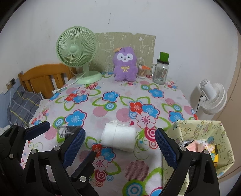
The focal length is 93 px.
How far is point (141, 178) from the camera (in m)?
0.156
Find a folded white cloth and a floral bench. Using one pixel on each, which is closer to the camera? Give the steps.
Folded white cloth: at (119, 139), depth: about 22.0 cm
Floral bench: at (117, 104), depth: about 36.0 cm
Comparison: 22.0 < 36.0
Closer to the camera: folded white cloth
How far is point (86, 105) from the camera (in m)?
0.353
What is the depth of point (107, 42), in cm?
49.8
